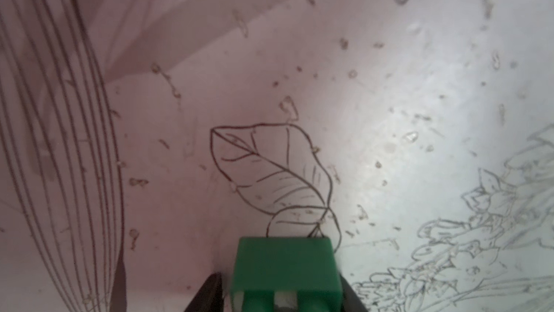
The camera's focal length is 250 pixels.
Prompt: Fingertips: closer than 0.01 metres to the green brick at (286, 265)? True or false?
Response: false

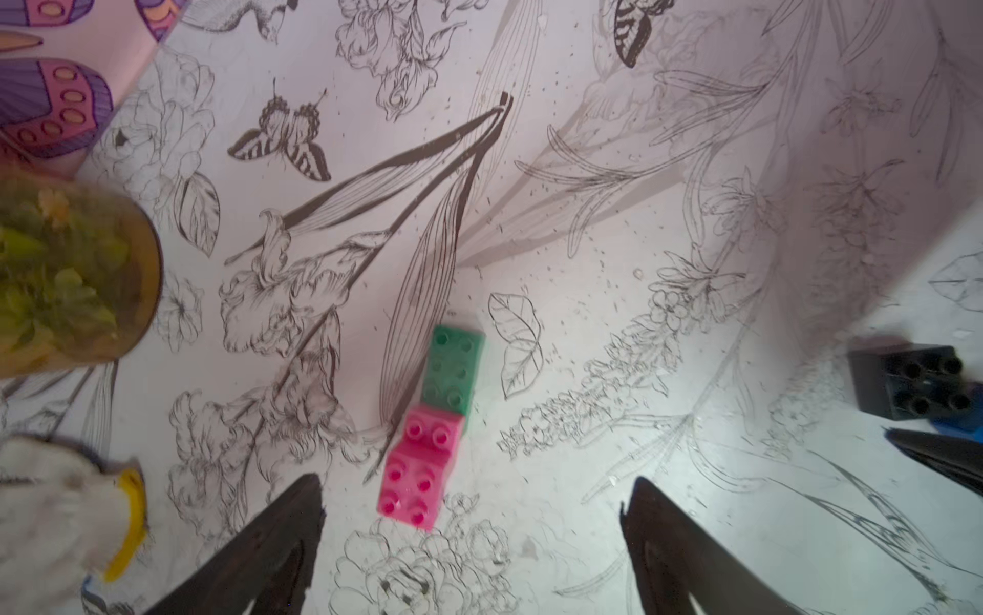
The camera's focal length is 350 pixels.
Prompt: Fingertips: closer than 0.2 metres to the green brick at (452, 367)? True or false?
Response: true

